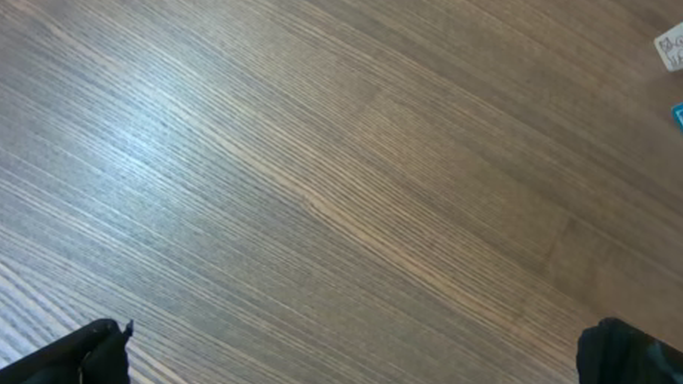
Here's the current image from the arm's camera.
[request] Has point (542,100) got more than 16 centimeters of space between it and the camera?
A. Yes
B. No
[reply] A. Yes
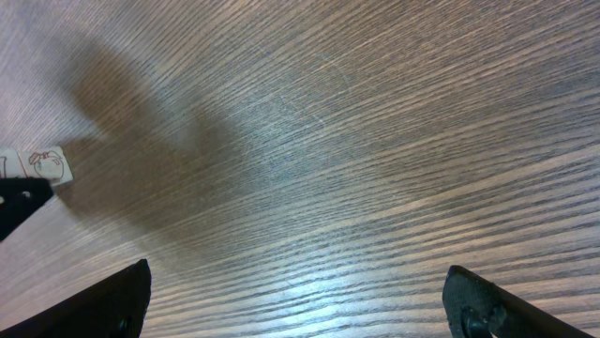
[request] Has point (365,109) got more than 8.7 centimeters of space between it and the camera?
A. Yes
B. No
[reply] A. Yes
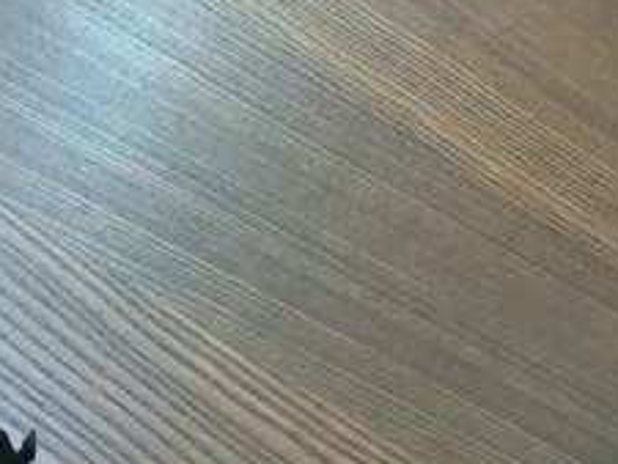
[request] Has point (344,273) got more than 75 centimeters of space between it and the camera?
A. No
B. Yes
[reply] A. No
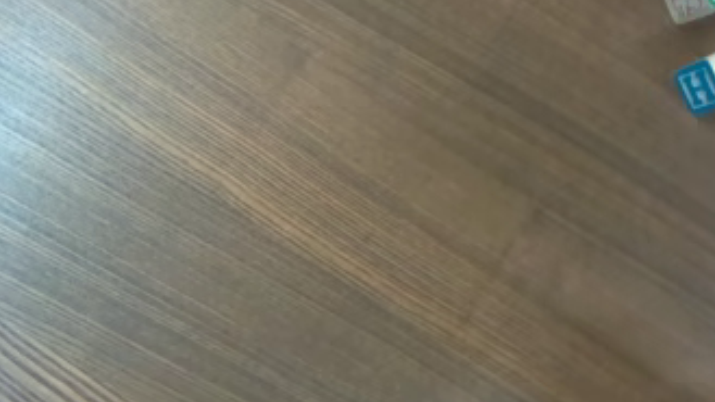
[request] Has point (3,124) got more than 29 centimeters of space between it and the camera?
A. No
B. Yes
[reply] B. Yes
